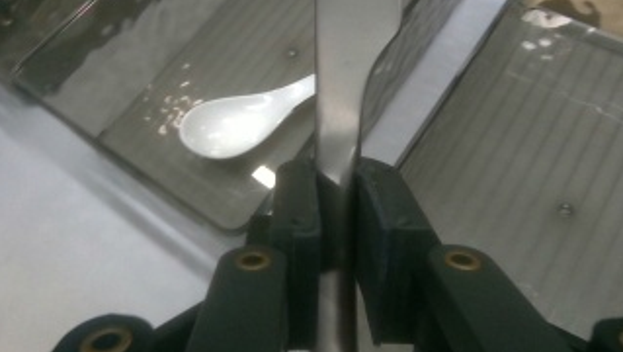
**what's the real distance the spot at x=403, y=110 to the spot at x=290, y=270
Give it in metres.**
Best guess: 0.215 m.

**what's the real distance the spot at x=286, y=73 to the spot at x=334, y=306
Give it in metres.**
Best guess: 0.217 m.

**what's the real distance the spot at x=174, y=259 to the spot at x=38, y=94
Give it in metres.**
Best guess: 0.113 m.

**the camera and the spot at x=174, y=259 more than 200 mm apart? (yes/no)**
yes

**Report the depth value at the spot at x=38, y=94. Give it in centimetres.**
Somewhere near 21.1 cm.

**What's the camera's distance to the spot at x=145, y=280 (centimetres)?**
About 23.7 cm.

